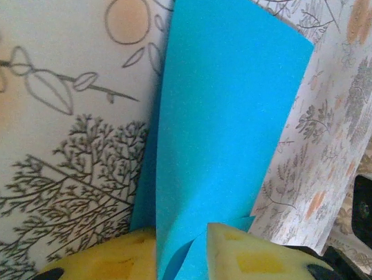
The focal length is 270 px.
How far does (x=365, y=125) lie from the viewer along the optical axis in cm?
46.7

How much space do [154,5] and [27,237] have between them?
63mm

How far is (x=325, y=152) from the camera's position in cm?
28.2

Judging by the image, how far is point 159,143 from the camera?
8.2cm

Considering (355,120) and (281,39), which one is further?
(355,120)

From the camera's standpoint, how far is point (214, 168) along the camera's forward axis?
11.3 cm

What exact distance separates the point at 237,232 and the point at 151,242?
27 mm

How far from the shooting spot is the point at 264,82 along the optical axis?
12.0 cm

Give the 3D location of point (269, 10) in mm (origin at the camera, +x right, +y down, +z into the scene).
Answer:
(33, -51, 107)

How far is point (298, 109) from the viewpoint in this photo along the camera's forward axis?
0.564 ft

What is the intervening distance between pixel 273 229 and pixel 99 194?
0.19m

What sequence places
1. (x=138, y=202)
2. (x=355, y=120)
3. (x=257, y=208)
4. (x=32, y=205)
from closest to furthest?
(x=32, y=205) < (x=138, y=202) < (x=257, y=208) < (x=355, y=120)

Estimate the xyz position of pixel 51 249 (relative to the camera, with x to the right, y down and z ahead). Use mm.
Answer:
(-34, 28, 67)

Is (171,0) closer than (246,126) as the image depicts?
Yes

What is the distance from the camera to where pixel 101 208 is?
75 mm

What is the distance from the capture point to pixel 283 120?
0.15 m
